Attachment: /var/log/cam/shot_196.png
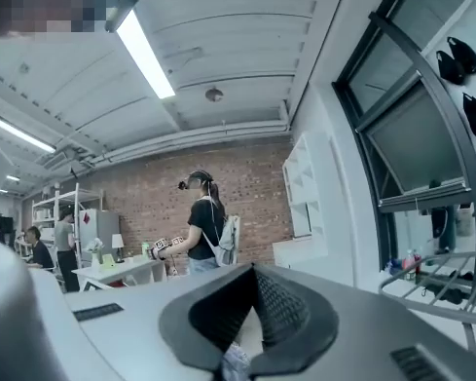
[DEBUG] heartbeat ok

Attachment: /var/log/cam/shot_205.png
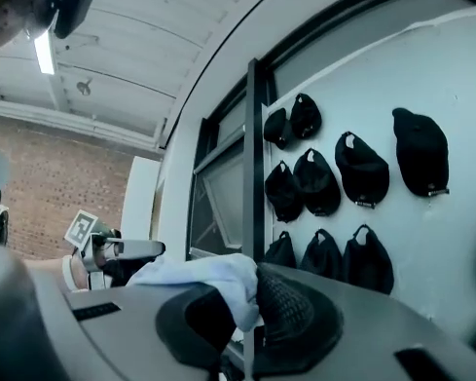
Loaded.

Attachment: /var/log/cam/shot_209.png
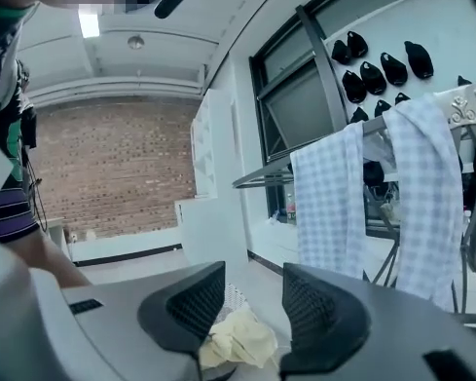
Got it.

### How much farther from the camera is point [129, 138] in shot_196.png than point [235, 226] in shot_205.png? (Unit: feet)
4.5

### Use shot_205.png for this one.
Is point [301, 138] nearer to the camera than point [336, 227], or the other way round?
point [336, 227]

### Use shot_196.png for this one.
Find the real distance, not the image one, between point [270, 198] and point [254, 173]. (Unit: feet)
1.6

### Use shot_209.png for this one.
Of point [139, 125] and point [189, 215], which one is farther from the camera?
point [139, 125]

